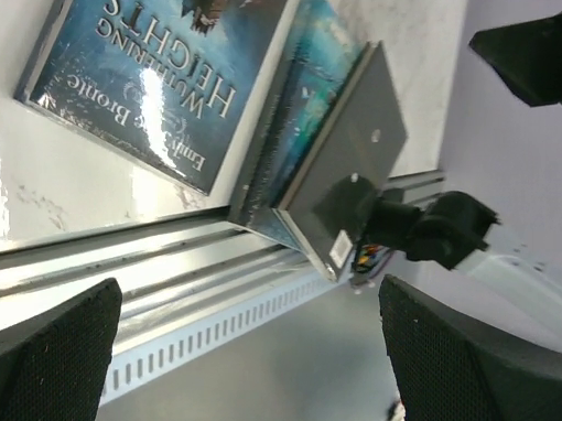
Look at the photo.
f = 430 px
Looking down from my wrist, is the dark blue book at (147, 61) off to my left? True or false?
true
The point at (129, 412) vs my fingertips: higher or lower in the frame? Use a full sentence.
The point at (129, 412) is lower in the frame.
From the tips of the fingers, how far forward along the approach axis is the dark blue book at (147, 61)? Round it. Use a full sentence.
To be level with the dark blue book at (147, 61), the gripper must still advance 7in.
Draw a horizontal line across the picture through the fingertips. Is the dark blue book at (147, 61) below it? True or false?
False.
